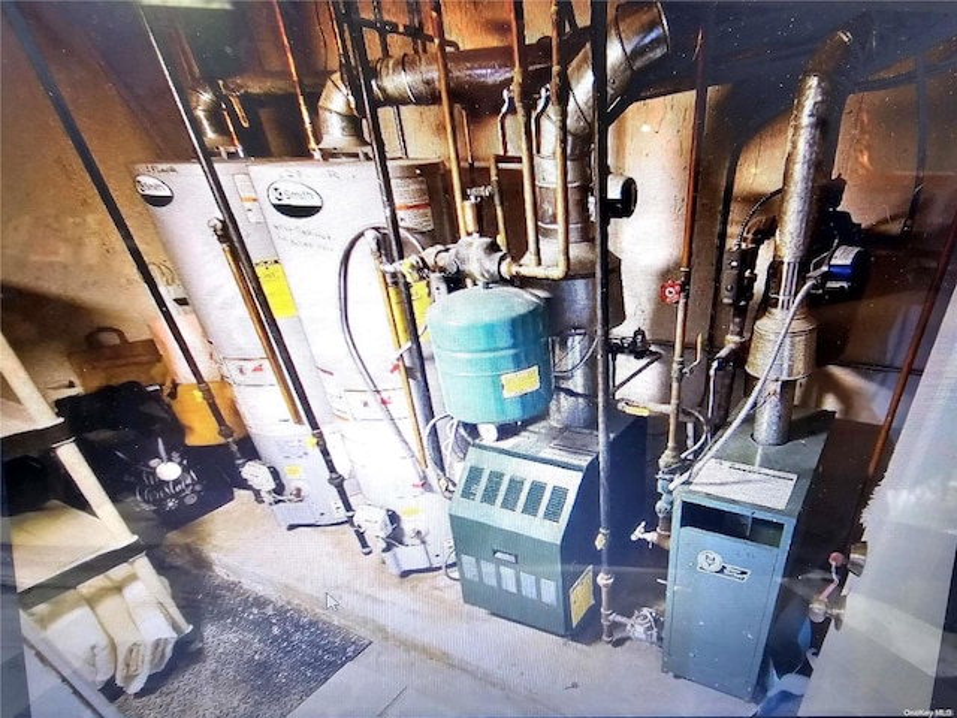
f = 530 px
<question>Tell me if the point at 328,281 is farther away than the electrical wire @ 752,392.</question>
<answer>yes</answer>
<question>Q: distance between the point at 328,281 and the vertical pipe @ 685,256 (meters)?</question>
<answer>1.05 m</answer>
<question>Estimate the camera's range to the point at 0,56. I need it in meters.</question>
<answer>1.05 m</answer>
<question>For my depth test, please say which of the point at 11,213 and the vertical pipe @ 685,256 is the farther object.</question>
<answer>the vertical pipe @ 685,256</answer>
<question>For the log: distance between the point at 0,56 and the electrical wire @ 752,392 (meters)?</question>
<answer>1.81 m</answer>
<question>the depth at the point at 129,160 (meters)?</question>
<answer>1.65 m</answer>
